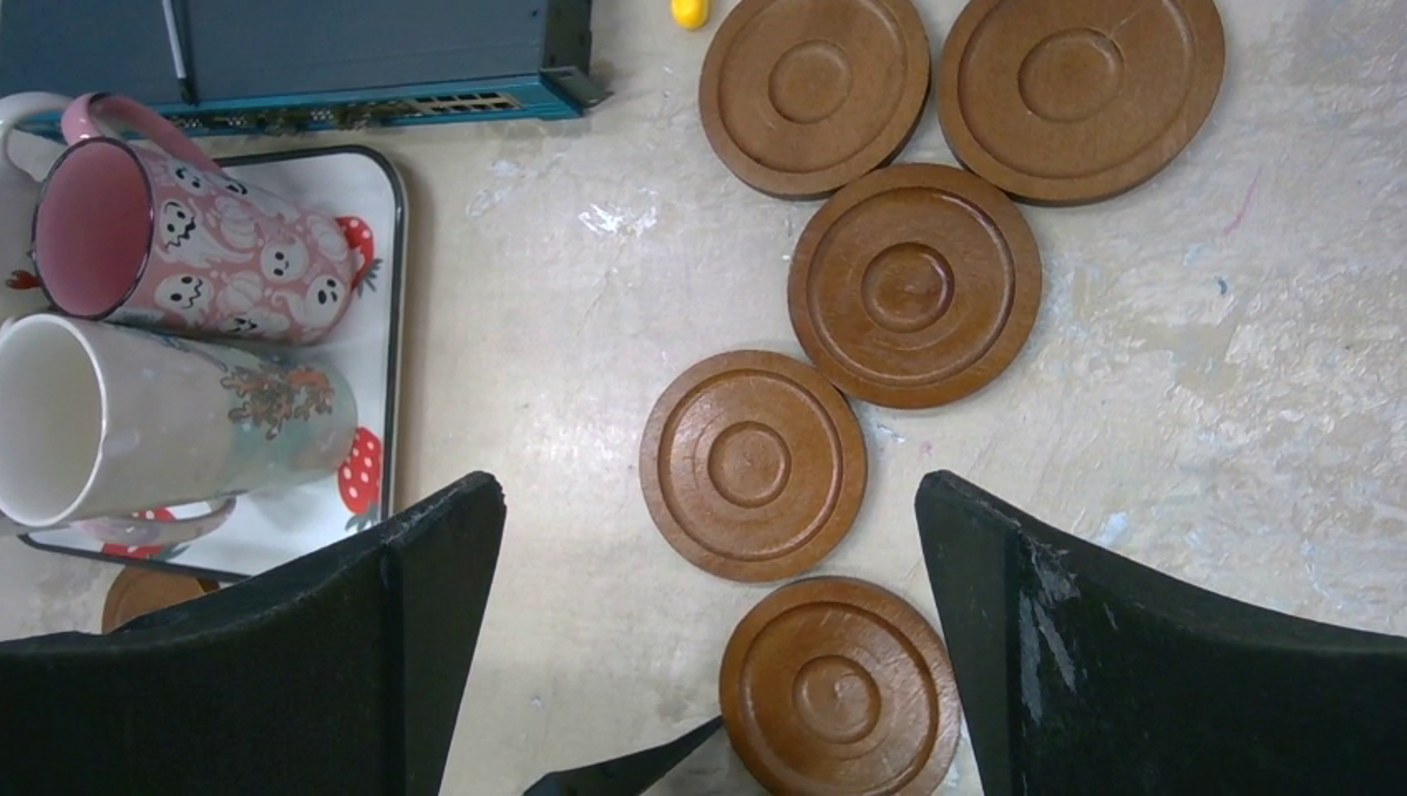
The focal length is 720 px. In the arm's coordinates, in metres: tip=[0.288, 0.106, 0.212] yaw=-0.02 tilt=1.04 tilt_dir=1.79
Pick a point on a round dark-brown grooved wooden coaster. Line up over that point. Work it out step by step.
Round dark-brown grooved wooden coaster: pixel (754, 440)
Spot straight below the gripper: (866, 481)
Offset right in the image ≈ -0.052 m
Offset up in the image ≈ 0.019 m
Image right, in the arm's axes = (cos(yaw), sin(yaw)) = (cos(-0.02), sin(-0.02)) = (1.000, -0.020)
Image up, in the arm's axes = (-sin(yaw), cos(yaw)) = (0.020, 1.000)
Move = offset right × image right + offset up × image up = -0.052 × (1.000, -0.020) + 0.019 × (0.020, 1.000) = (-0.052, 0.020) m
Target = tip + move = (0.288, 0.106) + (-0.052, 0.020) = (0.236, 0.126) m
Distance to move = √((-0.052)² + 0.020²) = 0.056 m
Lined up before the move (within 0.02 m)? 0.056 ≥ 0.02, so no
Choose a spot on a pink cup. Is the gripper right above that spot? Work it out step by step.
Pink cup: pixel (173, 249)
Spot straight below the gripper: (866, 481)
Offset right in the image ≈ -0.291 m
Offset up in the image ≈ 0.105 m
Image right, in the arm's axes = (cos(yaw), sin(yaw)) = (cos(-0.02), sin(-0.02)) = (1.000, -0.020)
Image up, in the arm's axes = (-sin(yaw), cos(yaw)) = (0.020, 1.000)
Move = offset right × image right + offset up × image up = -0.291 × (1.000, -0.020) + 0.105 × (0.020, 1.000) = (-0.289, 0.111) m
Target = tip + move = (0.288, 0.106) + (-0.289, 0.111) = (-0.001, 0.217) m
Distance to move = √((-0.289)² + 0.111²) = 0.310 m
Lined up (within 0.02 m)? 0.310 ≥ 0.02, so no
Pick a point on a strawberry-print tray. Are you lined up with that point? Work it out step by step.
Strawberry-print tray: pixel (339, 181)
Spot straight below the gripper: (866, 481)
Offset right in the image ≈ -0.306 m
Offset up in the image ≈ 0.179 m
Image right, in the arm's axes = (cos(yaw), sin(yaw)) = (cos(-0.02), sin(-0.02)) = (1.000, -0.020)
Image up, in the arm's axes = (-sin(yaw), cos(yaw)) = (0.020, 1.000)
Move = offset right × image right + offset up × image up = -0.306 × (1.000, -0.020) + 0.179 × (0.020, 1.000) = (-0.302, 0.185) m
Target = tip + move = (0.288, 0.106) + (-0.302, 0.185) = (-0.014, 0.291) m
Distance to move = √((-0.302)² + 0.185²) = 0.354 m
Lined up (within 0.02 m)? 0.354 ≥ 0.02, so no
